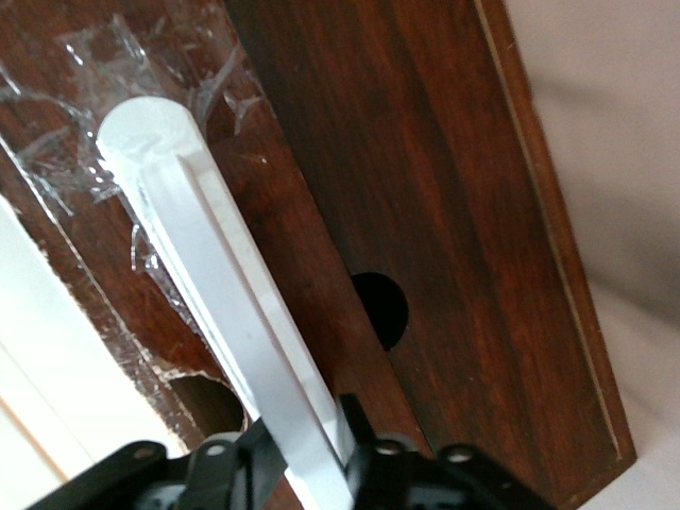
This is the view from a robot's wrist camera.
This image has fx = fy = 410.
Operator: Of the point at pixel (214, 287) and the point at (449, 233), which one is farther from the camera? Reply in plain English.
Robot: In this photo, of the point at (449, 233) and the point at pixel (214, 287), the more distant one is the point at (449, 233).
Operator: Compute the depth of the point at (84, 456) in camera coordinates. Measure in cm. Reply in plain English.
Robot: The range from the camera to the point at (84, 456) is 16.5 centimetres.
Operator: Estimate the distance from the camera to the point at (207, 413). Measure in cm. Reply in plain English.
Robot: The point at (207, 413) is at a depth of 16.6 centimetres.
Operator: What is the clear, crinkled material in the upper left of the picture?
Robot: It looks like clear plastic film or tape stuck to the wood.
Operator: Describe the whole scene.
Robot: A tilted close-up shows dark reddish-brown wooden panels with round cut-outs, next to a pale surface on the right and a bright area at the lower left. A long white bar with a rounded end lies across the view, with crinkled clear plastic near its tip. Black gripper parts reach in from the bottom edge on both sides of the bar.
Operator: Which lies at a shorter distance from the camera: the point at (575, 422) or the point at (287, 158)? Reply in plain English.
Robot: In the comparison between the point at (575, 422) and the point at (287, 158), the closer to the camera is the point at (287, 158).
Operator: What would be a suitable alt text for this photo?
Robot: A long white bar and black gripper parts in front of dark reddish-brown wooden furniture.
